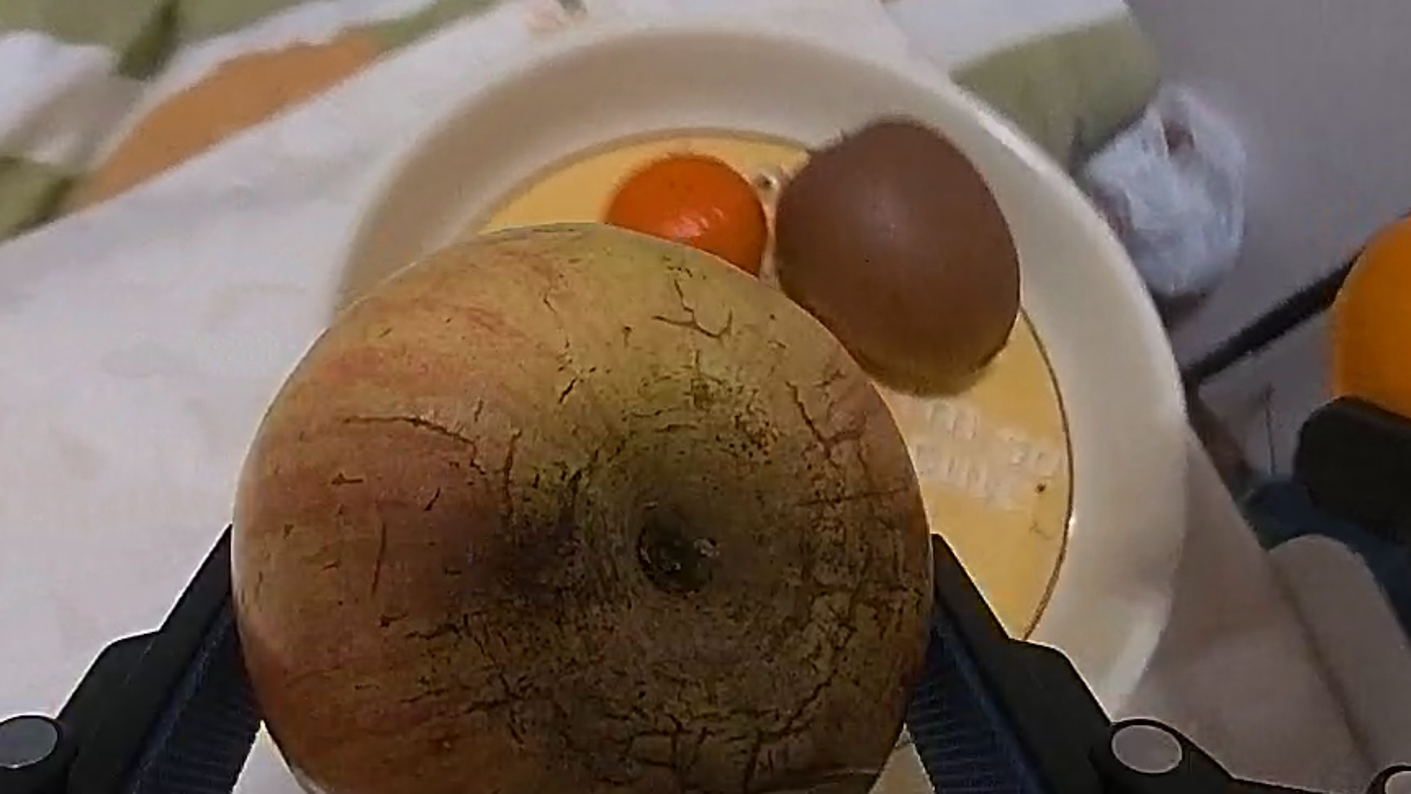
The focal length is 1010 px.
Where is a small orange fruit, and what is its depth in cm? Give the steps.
Position in the image: (691, 198)
Opposite edges: (627, 179), (766, 227)
Span in the image = sqrt((766 - 627)^2 + (227 - 179)^2) = 147 px
True span ≈ 3.3 cm
Depth = focal length * true span / span in the image = 1010 * 3.3 / 147 = 22.7 cm
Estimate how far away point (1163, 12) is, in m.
0.67
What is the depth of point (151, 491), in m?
0.21
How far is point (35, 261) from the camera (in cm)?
23.9
